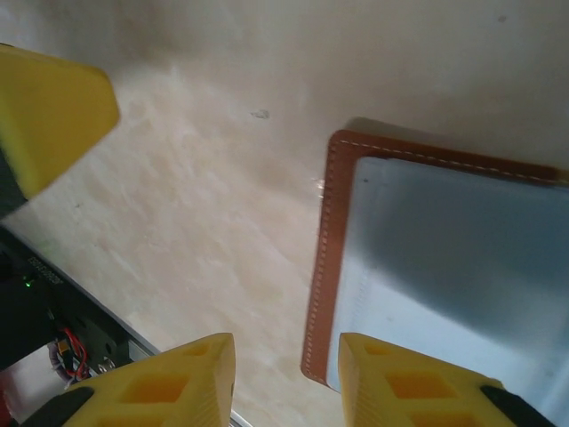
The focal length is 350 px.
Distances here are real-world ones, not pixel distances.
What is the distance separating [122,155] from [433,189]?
0.150 metres

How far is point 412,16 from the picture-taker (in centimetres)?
8.7

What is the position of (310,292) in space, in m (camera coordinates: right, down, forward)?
(0.010, 0.029, 0.137)

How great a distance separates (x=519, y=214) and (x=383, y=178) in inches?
1.33

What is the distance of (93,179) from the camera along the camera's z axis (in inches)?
7.87

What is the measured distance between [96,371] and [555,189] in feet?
1.110

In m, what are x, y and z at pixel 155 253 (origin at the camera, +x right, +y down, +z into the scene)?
(-0.071, 0.020, 0.192)

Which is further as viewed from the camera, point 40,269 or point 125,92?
point 40,269

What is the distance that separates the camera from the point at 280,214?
134mm

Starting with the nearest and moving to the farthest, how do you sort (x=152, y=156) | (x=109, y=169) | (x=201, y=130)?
1. (x=201, y=130)
2. (x=152, y=156)
3. (x=109, y=169)

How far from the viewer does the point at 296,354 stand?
0.159m

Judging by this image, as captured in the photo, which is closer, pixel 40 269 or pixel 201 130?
pixel 201 130

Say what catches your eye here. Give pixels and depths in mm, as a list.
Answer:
- card holder [444, 258]: 95 mm

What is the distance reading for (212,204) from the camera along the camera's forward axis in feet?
0.502

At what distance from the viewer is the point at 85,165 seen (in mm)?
199

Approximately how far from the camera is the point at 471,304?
96 millimetres

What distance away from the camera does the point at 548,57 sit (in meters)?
0.076

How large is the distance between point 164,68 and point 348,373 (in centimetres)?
12.9
